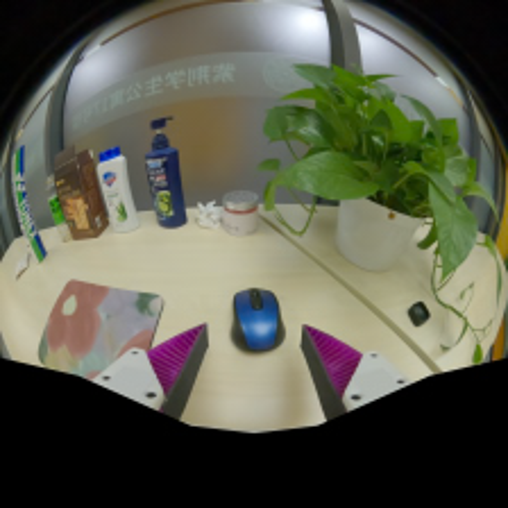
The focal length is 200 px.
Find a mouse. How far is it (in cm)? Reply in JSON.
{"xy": [257, 325], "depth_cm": 20.2}
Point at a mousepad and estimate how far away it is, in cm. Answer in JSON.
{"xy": [96, 336], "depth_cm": 19.3}
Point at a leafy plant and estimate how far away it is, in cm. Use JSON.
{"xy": [359, 144], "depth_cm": 24.0}
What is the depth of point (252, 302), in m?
0.23
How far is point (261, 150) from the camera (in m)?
0.50
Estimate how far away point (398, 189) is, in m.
0.19
